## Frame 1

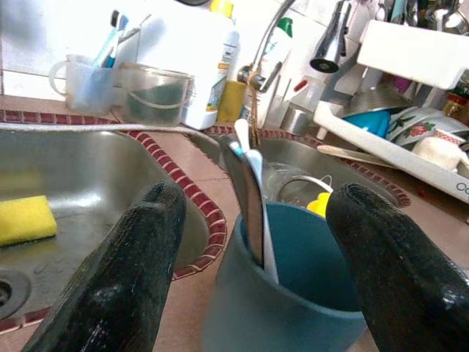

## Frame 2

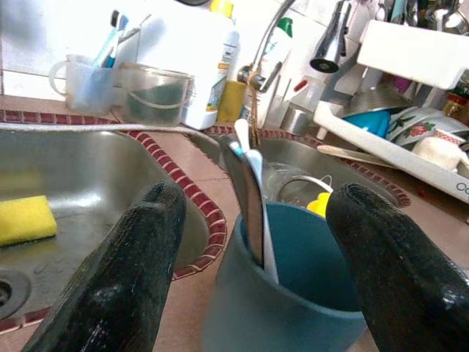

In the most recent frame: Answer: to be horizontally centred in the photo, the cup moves right.
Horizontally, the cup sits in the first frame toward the left.
